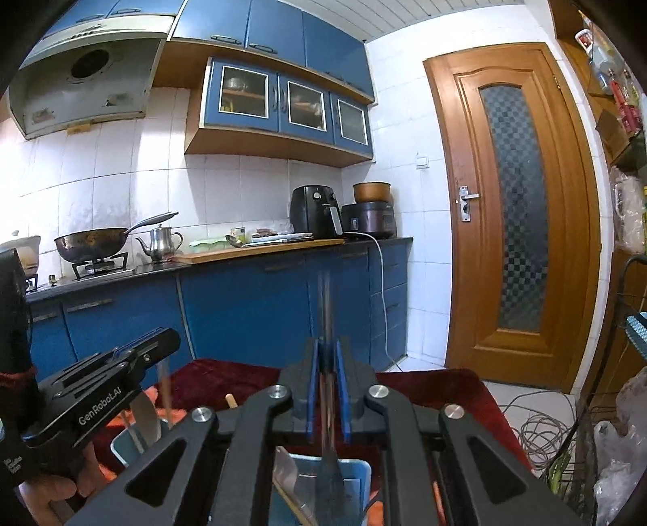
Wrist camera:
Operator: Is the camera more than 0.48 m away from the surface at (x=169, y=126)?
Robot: Yes
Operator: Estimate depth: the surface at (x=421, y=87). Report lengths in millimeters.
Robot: 1086
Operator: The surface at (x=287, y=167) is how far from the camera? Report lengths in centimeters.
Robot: 138.7
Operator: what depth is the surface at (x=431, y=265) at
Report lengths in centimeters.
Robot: 134.8
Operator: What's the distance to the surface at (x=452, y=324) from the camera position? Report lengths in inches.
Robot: 48.1
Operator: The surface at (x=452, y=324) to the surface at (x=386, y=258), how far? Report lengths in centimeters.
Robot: 52.5
